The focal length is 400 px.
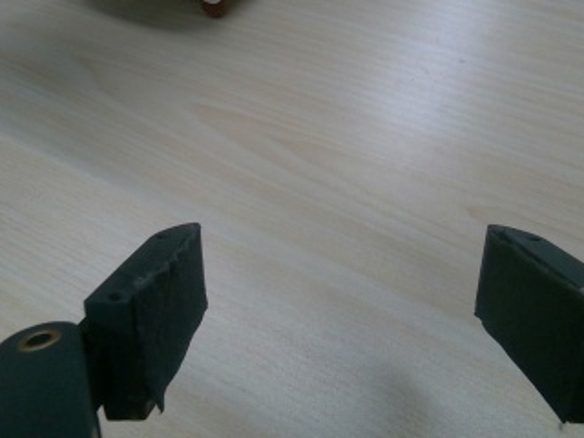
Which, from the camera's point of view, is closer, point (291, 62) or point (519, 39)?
point (291, 62)

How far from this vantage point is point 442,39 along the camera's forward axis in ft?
0.83

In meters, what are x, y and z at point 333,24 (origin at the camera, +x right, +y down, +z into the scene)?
(0.028, -0.129, 0.262)

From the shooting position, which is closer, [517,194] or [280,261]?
[280,261]

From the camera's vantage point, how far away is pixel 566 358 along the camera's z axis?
67 mm

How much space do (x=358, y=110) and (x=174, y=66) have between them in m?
0.11

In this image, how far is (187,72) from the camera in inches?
8.93

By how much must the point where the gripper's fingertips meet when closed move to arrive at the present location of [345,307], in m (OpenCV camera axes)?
(0.007, 0.026, 0.033)

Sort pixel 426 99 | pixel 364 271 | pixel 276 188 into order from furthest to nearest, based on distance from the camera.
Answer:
pixel 426 99
pixel 276 188
pixel 364 271

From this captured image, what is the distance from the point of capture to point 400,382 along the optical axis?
12.9cm

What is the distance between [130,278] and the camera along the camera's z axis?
7.1 cm

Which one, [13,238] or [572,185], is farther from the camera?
[572,185]

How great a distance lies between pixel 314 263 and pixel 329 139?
71 mm

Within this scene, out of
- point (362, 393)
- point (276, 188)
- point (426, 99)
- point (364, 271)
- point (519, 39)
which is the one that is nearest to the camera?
point (362, 393)

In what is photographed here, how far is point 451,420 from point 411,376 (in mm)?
17

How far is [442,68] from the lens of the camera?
23.5 cm

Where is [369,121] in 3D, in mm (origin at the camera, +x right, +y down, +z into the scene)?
(41, -51, 205)

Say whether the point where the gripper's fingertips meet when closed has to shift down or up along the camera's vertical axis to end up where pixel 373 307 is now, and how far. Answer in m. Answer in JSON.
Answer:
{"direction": "down", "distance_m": 0.026}

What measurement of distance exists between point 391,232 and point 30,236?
146 millimetres

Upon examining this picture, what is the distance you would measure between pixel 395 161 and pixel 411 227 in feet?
0.13

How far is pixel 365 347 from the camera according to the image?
0.446 ft

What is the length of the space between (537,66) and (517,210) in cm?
12.4

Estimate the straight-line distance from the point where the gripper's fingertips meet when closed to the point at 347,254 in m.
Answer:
0.05

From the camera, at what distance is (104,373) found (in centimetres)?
6.7

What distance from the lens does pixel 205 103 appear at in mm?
211

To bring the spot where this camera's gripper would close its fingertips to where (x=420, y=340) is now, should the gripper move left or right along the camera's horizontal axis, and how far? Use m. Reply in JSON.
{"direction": "right", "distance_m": 0.033}

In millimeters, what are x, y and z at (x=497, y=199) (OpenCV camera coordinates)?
(93, -9, 175)
